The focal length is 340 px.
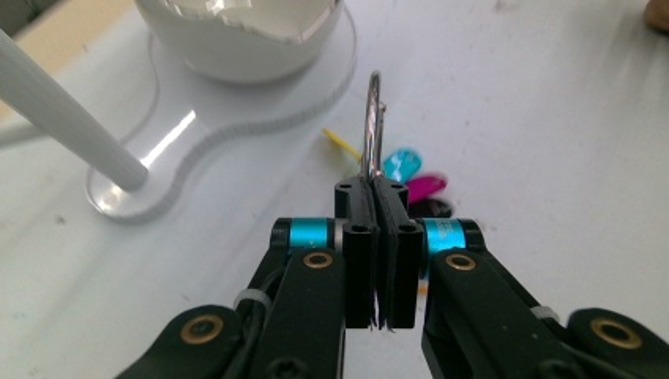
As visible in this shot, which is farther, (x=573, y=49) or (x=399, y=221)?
(x=573, y=49)

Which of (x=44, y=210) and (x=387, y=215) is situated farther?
(x=44, y=210)

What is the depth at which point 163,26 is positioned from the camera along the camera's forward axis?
192 millimetres

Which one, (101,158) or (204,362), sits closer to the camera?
(204,362)

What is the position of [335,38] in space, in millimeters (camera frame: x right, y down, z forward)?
(0, -125, 284)

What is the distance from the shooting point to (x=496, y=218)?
24.3cm

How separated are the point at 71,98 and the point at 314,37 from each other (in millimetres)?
136

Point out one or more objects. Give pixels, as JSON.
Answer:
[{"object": "ring", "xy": [374, 125]}]

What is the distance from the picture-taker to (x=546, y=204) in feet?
0.820

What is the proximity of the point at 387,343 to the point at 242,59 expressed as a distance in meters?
0.194

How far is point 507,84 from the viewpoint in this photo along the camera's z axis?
11.51 inches

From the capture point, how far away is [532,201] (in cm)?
25.0

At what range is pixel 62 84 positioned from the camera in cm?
26.8

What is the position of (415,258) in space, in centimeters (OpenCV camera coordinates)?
(1.9, 1.6, 7.9)

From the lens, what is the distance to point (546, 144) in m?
0.270

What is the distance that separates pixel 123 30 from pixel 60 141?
170mm

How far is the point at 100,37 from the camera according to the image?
11.57 inches

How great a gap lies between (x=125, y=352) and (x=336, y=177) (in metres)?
0.170
